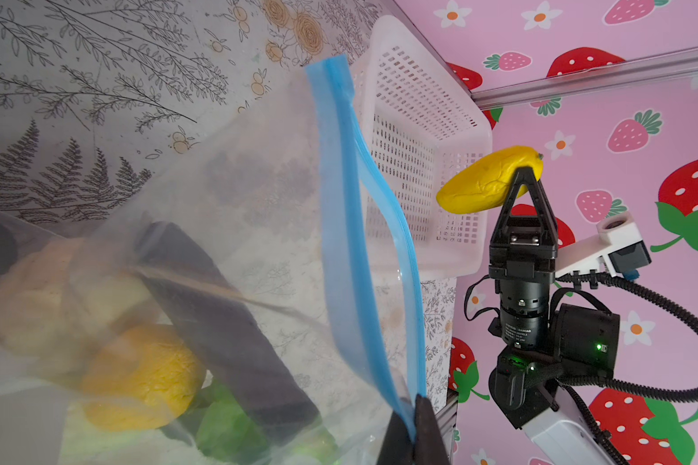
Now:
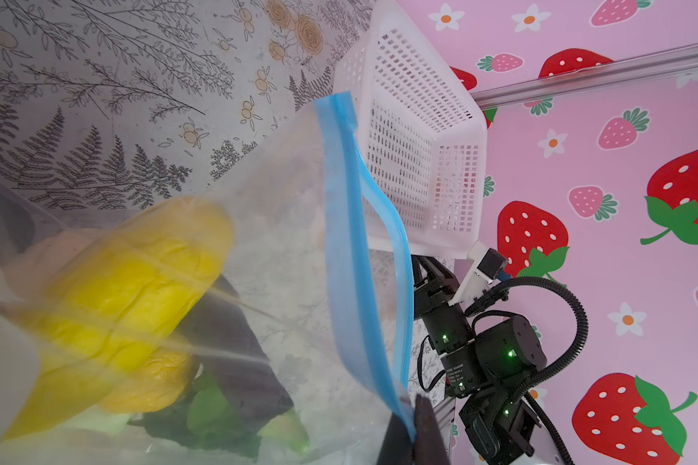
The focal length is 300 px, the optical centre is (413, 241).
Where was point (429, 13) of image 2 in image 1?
[434, 10]
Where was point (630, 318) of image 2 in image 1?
[638, 327]
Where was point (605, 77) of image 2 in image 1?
[617, 77]
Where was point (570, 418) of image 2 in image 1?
hidden
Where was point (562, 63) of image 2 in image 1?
[571, 62]
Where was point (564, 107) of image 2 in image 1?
[573, 107]
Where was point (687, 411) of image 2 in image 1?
[696, 424]
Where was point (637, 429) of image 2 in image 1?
[643, 441]
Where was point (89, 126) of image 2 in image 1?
[67, 139]
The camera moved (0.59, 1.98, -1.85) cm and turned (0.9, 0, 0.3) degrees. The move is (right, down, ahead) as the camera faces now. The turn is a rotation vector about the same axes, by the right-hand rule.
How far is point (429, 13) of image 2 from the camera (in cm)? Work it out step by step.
Same point in image 1: (434, 10)
Lens distortion: small, but non-square pixels can throw off triangulation
Depth ≈ 53.8 cm
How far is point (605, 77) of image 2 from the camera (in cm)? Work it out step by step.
Same point in image 1: (617, 77)
Lens distortion: small, but non-square pixels can throw off triangulation
Depth ≈ 63.8 cm
